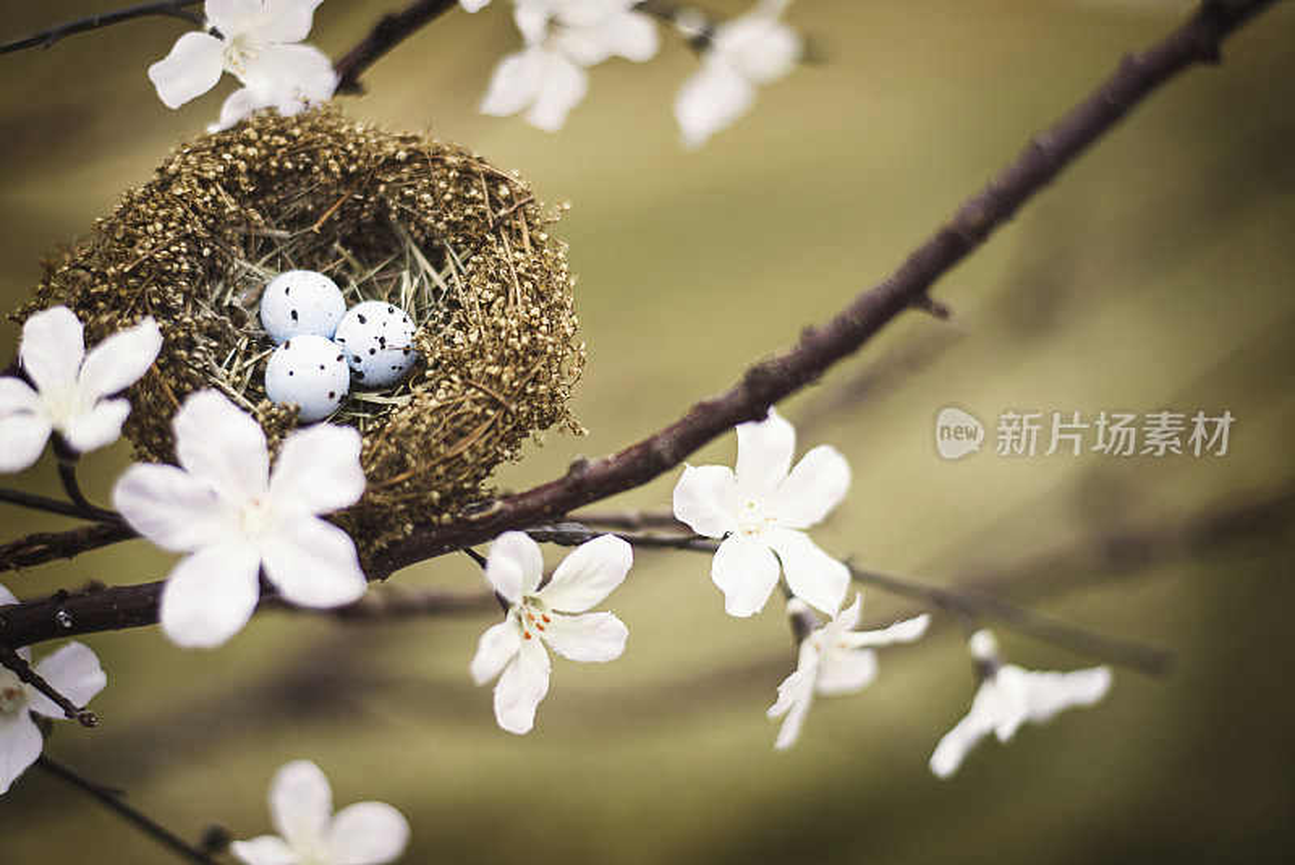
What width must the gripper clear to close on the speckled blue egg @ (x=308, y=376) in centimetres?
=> 1.3 cm
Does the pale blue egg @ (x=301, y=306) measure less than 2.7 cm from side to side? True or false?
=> true
